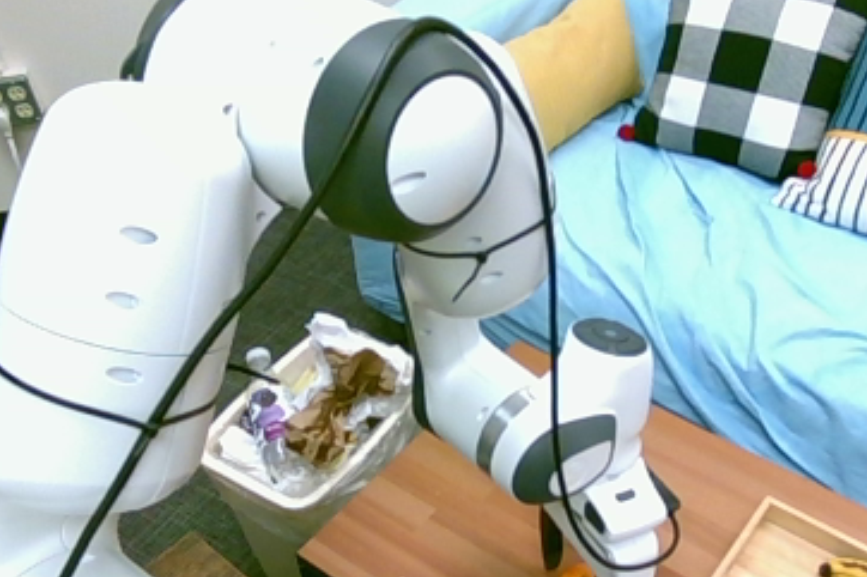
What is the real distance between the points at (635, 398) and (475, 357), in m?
0.146
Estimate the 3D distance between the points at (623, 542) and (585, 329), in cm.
20.6
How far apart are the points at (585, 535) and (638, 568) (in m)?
0.076
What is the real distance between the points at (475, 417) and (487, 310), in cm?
21.2
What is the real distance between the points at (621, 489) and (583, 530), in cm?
8.6
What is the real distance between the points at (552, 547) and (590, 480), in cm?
26.7
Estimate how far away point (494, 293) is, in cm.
61.4
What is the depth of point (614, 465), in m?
0.841
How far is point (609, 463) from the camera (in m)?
0.830
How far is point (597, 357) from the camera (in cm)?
82.1
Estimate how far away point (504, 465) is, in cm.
81.5
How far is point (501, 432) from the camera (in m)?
0.813
